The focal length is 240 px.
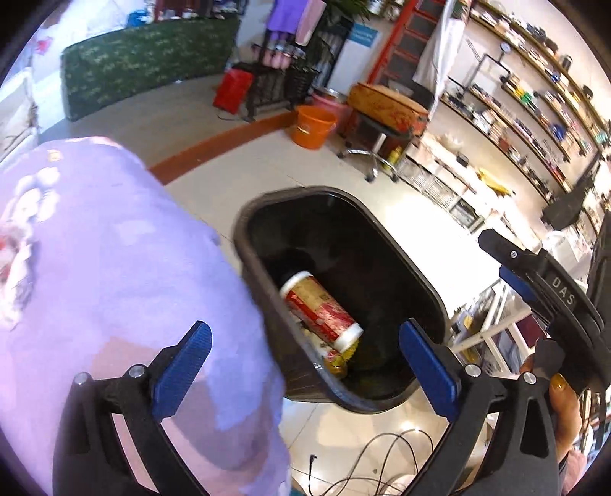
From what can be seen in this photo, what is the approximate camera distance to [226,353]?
0.146m

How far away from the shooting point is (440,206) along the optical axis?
171.6 cm

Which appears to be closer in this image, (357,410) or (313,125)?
(357,410)

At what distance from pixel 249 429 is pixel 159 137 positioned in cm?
143.9

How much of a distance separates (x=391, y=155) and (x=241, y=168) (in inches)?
46.68

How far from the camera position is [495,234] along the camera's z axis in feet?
0.471

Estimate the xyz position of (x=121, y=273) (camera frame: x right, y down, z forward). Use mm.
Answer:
(-145, 14, 141)

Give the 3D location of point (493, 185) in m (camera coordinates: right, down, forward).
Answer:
(1.514, -0.578, 1.391)

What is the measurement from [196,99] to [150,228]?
1894mm

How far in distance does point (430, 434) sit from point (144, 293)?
3.753ft

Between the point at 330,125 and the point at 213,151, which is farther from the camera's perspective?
the point at 330,125

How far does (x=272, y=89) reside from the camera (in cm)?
134.0

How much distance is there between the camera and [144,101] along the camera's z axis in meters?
1.248

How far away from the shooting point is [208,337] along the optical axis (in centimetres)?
10.1

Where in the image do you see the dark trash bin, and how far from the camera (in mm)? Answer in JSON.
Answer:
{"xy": [416, 275], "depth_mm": 318}

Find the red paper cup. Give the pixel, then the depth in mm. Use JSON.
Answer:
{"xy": [320, 310], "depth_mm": 425}

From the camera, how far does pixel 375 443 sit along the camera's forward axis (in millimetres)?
648

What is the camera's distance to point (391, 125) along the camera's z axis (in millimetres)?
1226

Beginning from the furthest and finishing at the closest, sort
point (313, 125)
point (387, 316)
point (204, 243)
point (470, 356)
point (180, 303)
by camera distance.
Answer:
point (313, 125), point (470, 356), point (387, 316), point (204, 243), point (180, 303)
